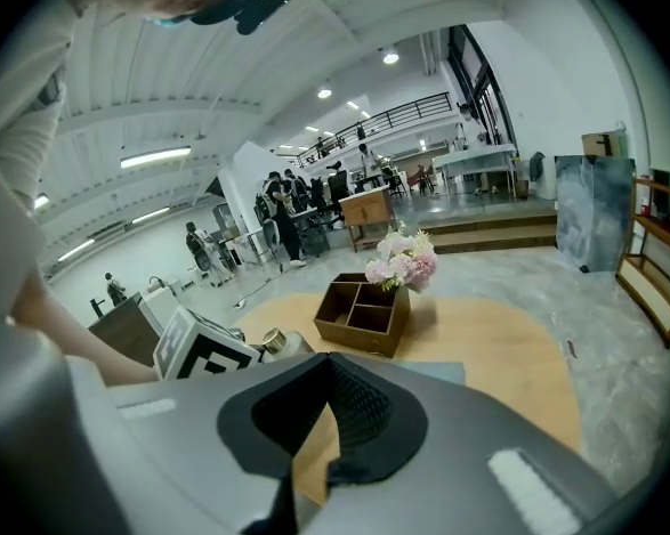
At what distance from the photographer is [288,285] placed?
6.655 ft

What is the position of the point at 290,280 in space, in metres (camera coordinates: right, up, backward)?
(-0.577, -0.163, -2.184)

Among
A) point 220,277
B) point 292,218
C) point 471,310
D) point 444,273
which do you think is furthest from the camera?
point 220,277

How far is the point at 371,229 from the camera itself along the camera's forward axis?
2384mm

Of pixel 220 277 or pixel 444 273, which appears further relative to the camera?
pixel 220 277

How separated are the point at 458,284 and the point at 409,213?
144.2 cm

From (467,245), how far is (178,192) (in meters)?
6.069

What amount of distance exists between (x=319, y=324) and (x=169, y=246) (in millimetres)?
6114

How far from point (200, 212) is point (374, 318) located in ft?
20.696

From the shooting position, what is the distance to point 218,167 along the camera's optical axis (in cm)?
323.4

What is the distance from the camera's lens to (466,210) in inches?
65.34

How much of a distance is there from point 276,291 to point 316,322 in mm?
1728

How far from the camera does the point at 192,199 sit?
403.1 cm

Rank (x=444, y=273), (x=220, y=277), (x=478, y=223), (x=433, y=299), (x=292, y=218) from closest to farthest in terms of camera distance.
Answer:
(x=433, y=299)
(x=444, y=273)
(x=478, y=223)
(x=292, y=218)
(x=220, y=277)

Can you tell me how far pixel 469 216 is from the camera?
1.620m

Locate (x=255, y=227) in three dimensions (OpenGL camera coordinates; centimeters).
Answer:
(-178.1, 90.0, -358.7)

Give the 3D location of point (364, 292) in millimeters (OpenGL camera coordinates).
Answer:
(70, -59, -400)

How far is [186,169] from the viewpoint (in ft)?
8.562

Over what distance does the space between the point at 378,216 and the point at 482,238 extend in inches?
43.61

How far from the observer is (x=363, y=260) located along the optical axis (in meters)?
2.022

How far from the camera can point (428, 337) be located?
326 millimetres

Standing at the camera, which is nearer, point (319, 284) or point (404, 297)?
point (404, 297)

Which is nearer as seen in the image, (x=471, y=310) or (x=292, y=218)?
(x=471, y=310)
